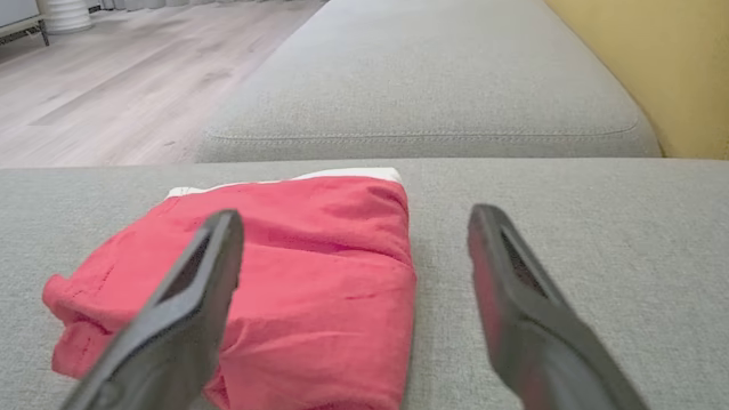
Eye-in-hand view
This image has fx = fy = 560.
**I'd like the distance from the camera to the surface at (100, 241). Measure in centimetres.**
36.9 centimetres.

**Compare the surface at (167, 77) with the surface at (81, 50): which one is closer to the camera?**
The surface at (167, 77).

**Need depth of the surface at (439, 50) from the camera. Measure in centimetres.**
81.0 centimetres.

